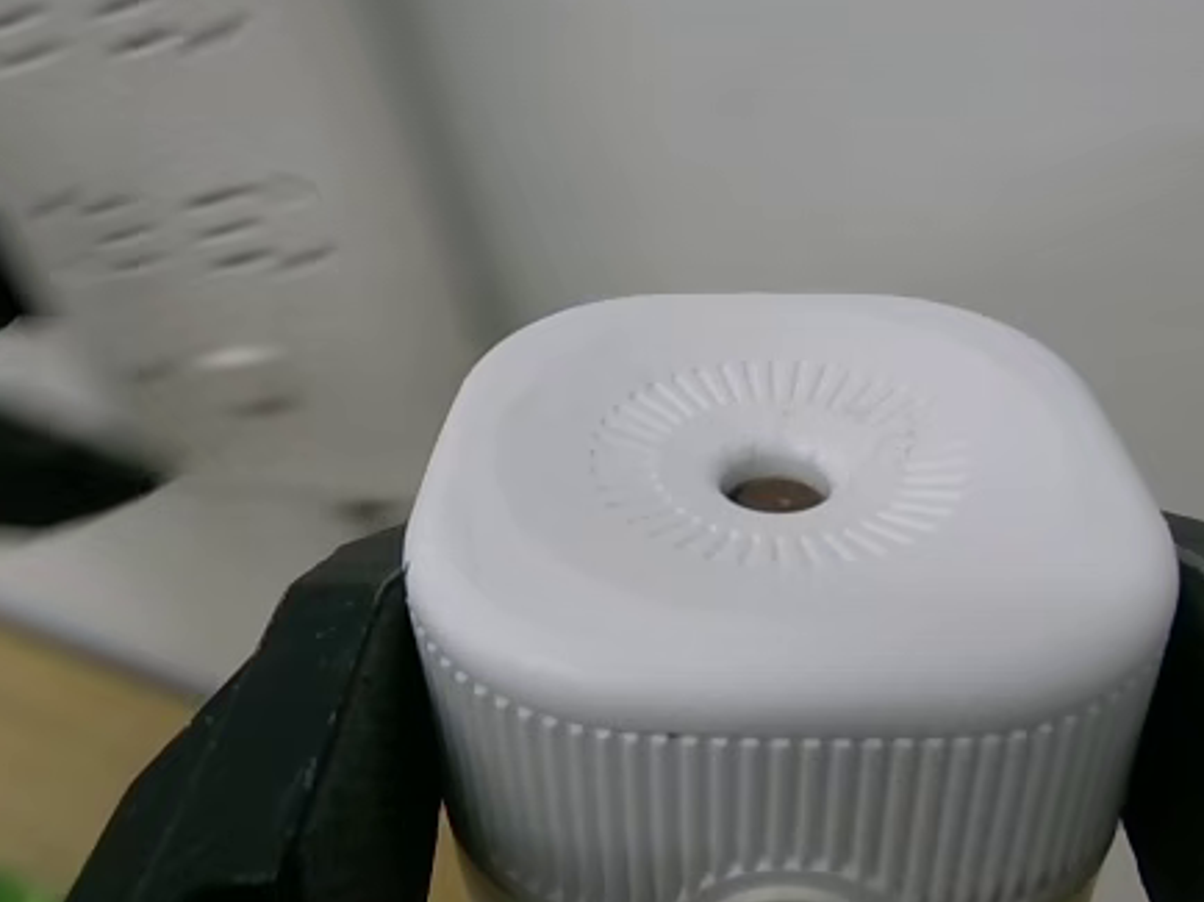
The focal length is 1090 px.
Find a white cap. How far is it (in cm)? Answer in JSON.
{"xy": [792, 759], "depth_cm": 6.4}
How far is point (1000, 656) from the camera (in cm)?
6.5
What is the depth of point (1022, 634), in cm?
6.6
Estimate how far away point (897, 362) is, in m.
0.10
